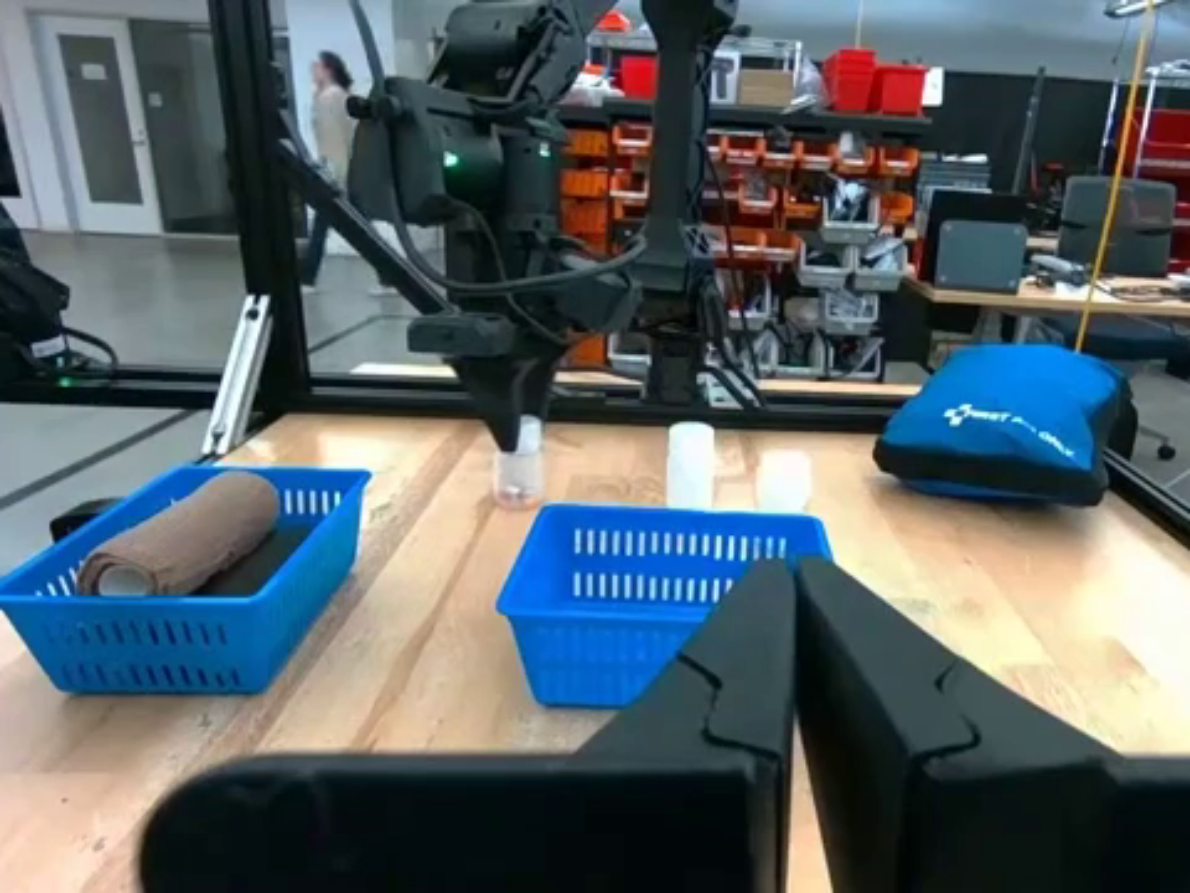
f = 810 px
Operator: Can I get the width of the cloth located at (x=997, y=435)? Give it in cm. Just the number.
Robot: 16.6
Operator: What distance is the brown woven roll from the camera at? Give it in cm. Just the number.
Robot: 34.0
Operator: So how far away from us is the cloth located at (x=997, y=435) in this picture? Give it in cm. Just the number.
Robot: 57.9
